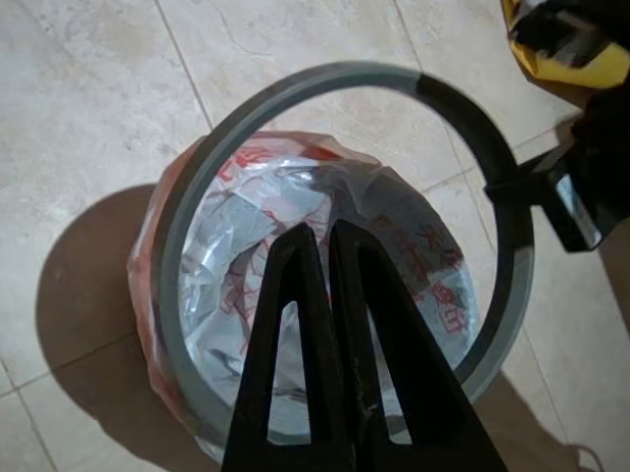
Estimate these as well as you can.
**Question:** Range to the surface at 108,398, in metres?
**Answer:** Maybe 0.678 metres.

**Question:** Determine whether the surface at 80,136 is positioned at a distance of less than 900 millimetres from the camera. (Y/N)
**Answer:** Y

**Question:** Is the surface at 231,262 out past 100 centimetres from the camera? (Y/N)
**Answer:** N

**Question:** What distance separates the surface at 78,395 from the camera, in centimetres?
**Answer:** Maybe 66.4 centimetres.

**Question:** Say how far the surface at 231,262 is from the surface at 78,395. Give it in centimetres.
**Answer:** Looks like 31.3 centimetres.

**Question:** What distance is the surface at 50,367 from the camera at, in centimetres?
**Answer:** That's 65.6 centimetres.

